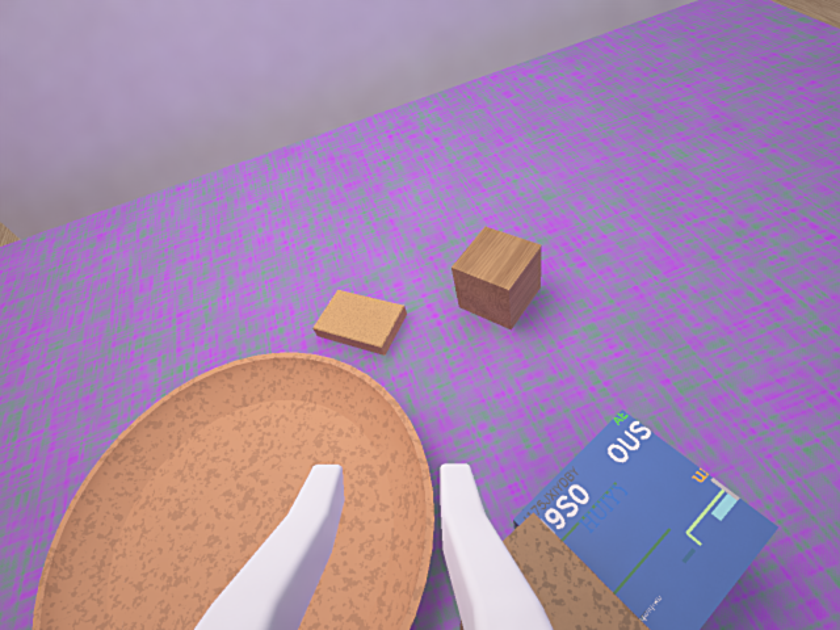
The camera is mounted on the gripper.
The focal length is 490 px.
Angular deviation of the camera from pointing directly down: 39 deg
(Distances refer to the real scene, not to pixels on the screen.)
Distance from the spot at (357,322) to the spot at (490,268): 4.4 in
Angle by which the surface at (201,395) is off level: 44 deg
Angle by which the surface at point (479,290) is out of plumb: 0 deg
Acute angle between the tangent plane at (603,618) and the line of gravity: 78 deg
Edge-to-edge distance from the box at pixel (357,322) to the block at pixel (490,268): 1.6 in
